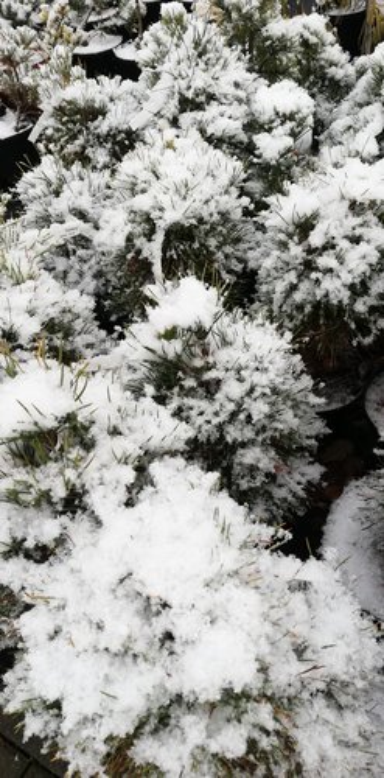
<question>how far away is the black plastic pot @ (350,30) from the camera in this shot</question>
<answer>Somewhere near 2.012 meters.</answer>
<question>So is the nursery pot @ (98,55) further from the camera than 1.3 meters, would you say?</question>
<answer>Yep</answer>
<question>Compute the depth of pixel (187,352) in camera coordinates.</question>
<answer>Somewhere near 1.181 meters.</answer>
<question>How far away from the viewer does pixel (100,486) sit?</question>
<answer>Estimated at 1.081 meters.</answer>
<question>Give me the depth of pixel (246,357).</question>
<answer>Estimated at 1.181 meters.</answer>
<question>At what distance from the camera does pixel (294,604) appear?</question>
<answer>The camera is 1.070 meters from pixel (294,604).</answer>
